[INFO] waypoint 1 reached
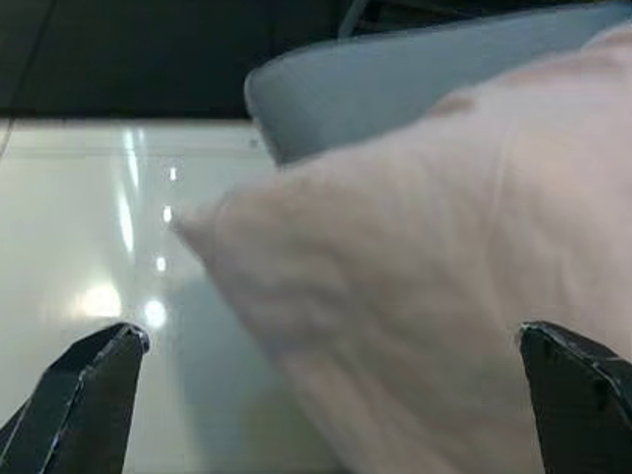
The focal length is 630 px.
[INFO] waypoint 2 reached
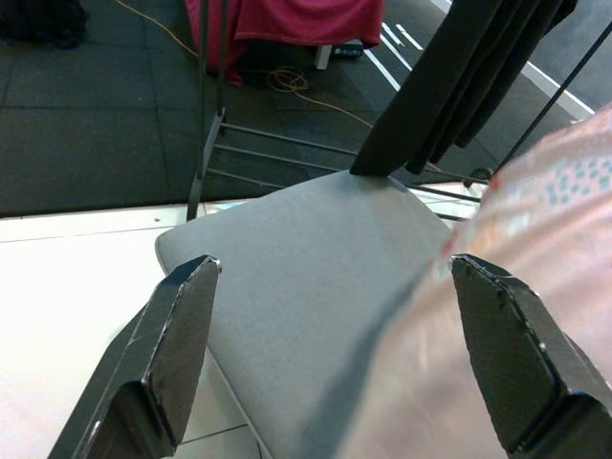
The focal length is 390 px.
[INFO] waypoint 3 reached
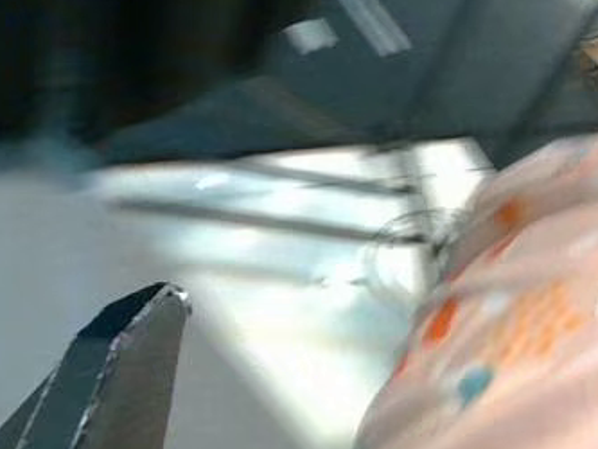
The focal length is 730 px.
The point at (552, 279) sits 14.5 inches from the camera.
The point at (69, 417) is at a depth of 3.0 inches.
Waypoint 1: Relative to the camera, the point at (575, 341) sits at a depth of 3.9 inches.
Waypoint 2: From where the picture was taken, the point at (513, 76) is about 29.9 inches away.
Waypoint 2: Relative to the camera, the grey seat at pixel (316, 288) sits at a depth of 26.0 inches.
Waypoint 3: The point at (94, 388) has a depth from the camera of 3.2 inches.
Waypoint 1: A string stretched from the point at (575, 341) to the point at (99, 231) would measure 37.6 inches.
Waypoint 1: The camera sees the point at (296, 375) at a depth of 14.2 inches.
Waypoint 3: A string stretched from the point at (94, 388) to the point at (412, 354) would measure 13.5 inches.
